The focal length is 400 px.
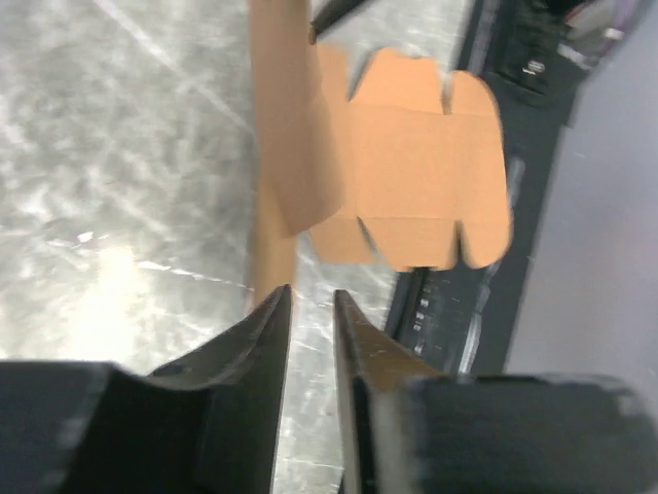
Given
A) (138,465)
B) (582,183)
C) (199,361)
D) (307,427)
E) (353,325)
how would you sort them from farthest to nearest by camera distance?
(582,183) → (307,427) → (353,325) → (199,361) → (138,465)

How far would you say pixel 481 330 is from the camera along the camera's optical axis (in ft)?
1.340

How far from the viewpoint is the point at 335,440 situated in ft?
1.205

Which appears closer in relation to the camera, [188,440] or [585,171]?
[188,440]

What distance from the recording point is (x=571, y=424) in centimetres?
3.1

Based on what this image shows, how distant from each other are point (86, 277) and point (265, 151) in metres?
0.160

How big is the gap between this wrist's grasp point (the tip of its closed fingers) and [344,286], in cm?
21.1

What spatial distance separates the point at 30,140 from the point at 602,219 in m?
0.551

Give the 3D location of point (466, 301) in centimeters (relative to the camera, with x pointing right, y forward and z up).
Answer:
(13.8, 40.0, -5.1)

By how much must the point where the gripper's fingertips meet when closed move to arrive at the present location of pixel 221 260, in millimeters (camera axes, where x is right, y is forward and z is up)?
(-79, 172, 9)

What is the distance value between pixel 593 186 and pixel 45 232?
527 mm

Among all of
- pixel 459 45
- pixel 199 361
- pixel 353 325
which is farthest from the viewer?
pixel 459 45

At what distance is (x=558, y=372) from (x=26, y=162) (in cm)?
53.8

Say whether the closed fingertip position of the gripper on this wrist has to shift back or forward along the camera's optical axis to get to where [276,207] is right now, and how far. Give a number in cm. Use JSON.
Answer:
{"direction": "forward", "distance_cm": 17.7}

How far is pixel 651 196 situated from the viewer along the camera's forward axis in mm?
479

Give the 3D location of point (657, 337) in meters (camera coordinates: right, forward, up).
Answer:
(0.416, 0.503, -0.110)

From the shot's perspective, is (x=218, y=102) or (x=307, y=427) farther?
(x=307, y=427)

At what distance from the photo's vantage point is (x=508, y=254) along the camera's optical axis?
1.355 feet

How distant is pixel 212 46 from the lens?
307 mm

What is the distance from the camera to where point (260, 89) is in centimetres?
30.4

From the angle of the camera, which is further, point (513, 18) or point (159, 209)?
point (513, 18)

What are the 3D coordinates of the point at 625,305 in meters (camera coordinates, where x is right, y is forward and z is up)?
(0.358, 0.479, -0.067)

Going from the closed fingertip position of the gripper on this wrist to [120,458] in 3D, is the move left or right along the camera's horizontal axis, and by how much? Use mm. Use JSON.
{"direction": "left", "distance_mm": 18}

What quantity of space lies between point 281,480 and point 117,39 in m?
0.376

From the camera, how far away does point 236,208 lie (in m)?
0.322

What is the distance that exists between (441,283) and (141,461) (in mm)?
366

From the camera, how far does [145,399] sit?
4.8 cm
